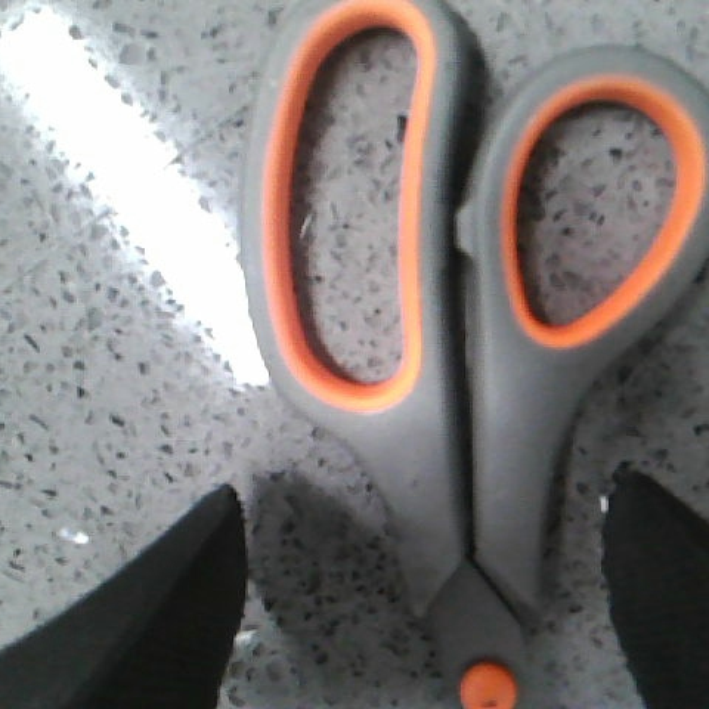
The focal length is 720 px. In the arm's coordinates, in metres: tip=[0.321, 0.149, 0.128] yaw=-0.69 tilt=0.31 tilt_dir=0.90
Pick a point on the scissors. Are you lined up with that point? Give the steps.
Scissors: at (460, 442)
Where the gripper would land: (435, 524)
Error right in the picture ≈ 0.005 m
Error up in the picture ≈ 0.013 m
Picture right, in the arm's axes = (cos(yaw), sin(yaw)) = (cos(-0.69), sin(-0.69)) = (0.771, -0.637)
Picture up, in the arm's axes = (-sin(yaw), cos(yaw)) = (0.637, 0.771)
Move = error right * picture right + error up * picture up = 0.005 * (0.771, -0.637) + 0.013 * (0.637, 0.771) = (0.012, 0.007) m
Target = tip + move = (0.321, 0.149) + (0.012, 0.007) = (0.333, 0.156) m
Distance to move = sqrt(0.012^2 + 0.007^2) = 0.014 m
Lined up (within 0.02 m)? 0.014 < 0.02, so yes
